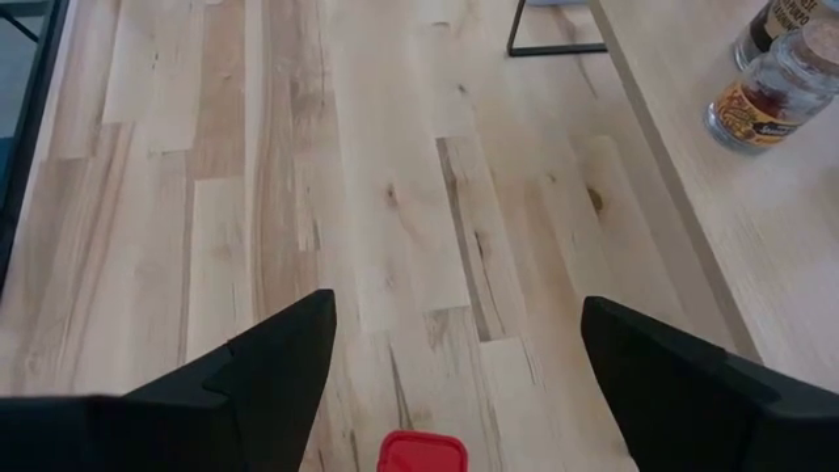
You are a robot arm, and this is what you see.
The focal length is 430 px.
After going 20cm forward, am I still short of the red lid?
No

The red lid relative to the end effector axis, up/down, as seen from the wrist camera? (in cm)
13.0cm down

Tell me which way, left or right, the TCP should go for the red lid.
Left

